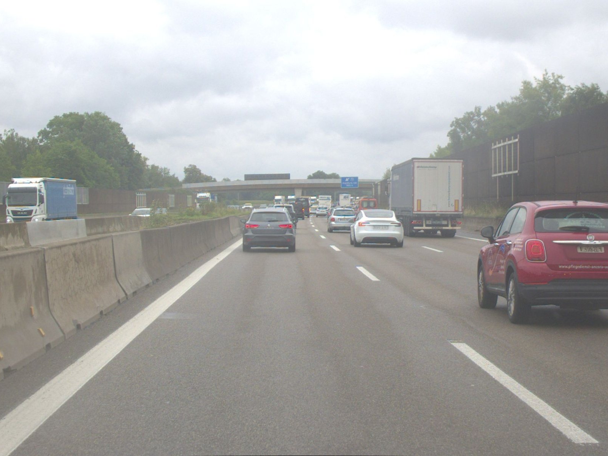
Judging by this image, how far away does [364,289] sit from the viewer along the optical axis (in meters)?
22.5

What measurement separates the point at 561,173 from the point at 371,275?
47636 millimetres

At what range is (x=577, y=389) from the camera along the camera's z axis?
1056cm

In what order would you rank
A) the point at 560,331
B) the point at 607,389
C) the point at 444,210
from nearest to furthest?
the point at 607,389
the point at 560,331
the point at 444,210

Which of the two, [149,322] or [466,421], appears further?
[149,322]

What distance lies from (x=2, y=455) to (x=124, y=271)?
480 inches

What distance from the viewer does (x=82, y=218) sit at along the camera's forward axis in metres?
50.0

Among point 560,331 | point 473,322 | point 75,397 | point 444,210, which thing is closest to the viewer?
point 75,397

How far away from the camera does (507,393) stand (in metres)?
10.3

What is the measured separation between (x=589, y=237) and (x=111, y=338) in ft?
18.3

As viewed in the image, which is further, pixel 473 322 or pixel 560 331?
pixel 473 322

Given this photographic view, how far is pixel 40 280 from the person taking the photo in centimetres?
1309

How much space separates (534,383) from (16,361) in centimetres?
438

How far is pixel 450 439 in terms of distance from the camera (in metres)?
8.47

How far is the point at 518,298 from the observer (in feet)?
58.3

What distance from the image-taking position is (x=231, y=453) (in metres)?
7.81

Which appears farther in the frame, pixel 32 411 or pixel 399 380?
pixel 399 380

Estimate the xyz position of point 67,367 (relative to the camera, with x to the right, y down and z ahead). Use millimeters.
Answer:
(-2114, 1236, 11612)

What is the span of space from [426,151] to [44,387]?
54.1m

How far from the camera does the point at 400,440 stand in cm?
815

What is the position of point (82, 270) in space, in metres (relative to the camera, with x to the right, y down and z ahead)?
(-2.67, 0.51, 15.68)

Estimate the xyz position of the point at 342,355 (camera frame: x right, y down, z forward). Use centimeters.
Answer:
(38, 125, 1280)

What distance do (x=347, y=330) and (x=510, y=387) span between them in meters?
4.82
